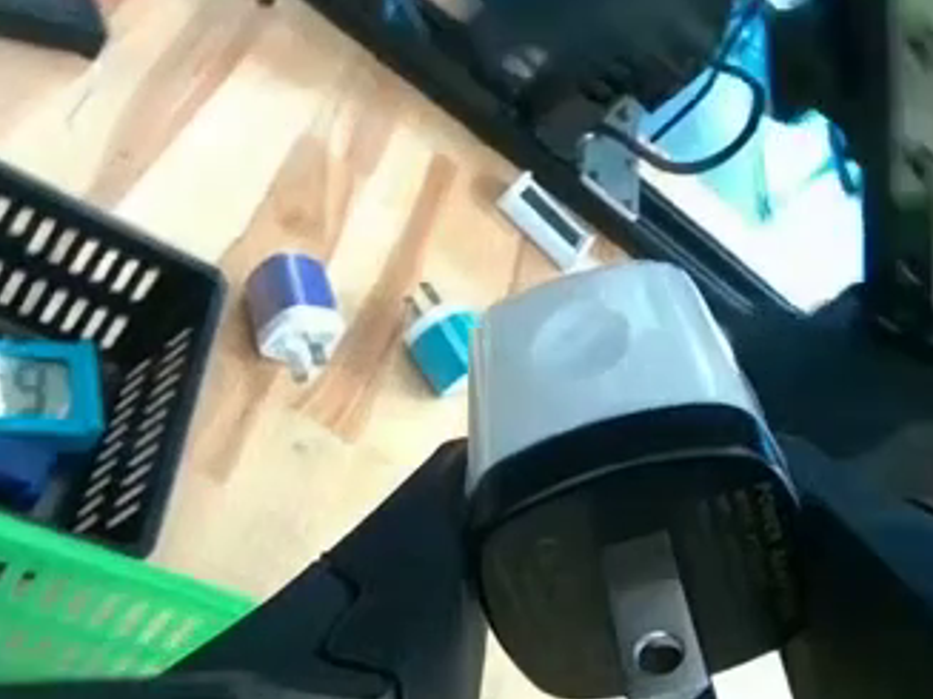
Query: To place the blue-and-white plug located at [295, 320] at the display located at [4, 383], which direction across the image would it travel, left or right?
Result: Left
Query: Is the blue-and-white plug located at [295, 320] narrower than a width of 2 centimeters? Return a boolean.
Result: False
